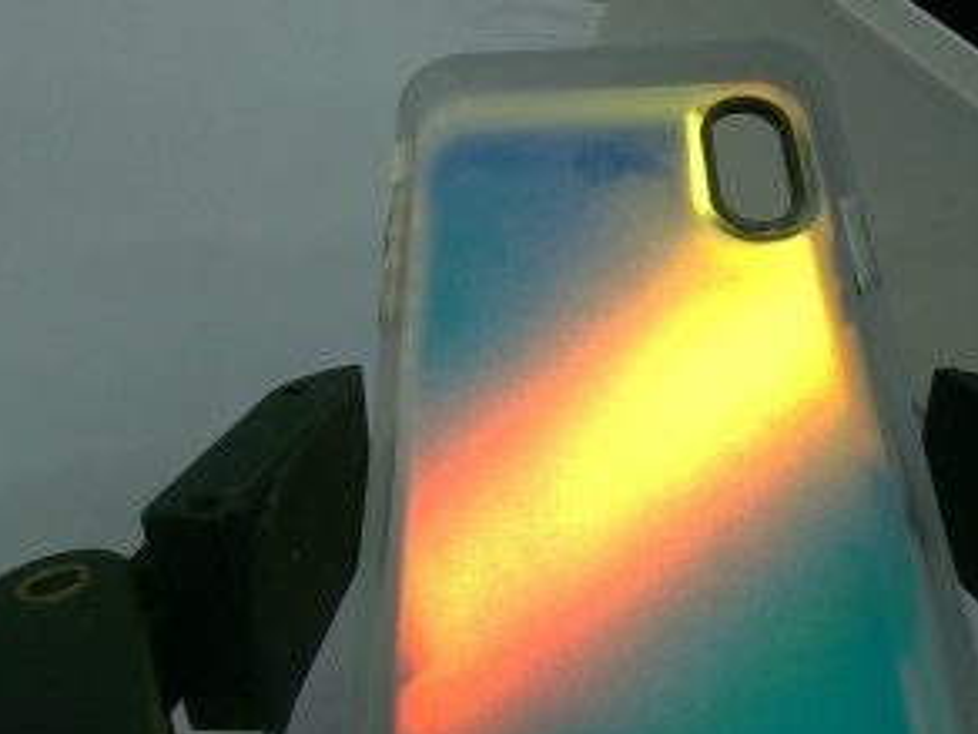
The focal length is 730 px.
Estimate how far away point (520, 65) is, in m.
0.108
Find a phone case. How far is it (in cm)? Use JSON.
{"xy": [664, 628], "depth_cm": 7.4}
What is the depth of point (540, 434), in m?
0.084
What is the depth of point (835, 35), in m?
0.255
